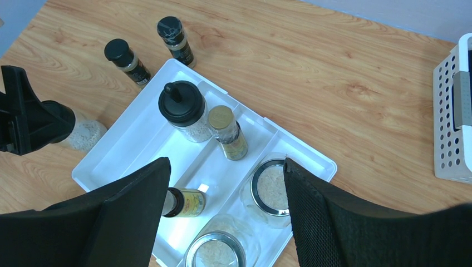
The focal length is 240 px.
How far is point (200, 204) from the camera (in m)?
0.364
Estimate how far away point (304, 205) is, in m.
0.101
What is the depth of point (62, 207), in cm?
7.4
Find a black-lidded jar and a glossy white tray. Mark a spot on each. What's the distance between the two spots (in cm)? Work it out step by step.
Black-lidded jar: pixel (171, 31), depth ≈ 37.8 cm
Glossy white tray: pixel (141, 139), depth ≈ 44.3 cm
Offset across the image ≈ 18.6 cm
Depth offset = 44.3 − 37.8 = 6.5 cm
Straight-line distance = √(offset across the image² + depth offset²) = √(18.6² + 6.5²) = 19.7 cm
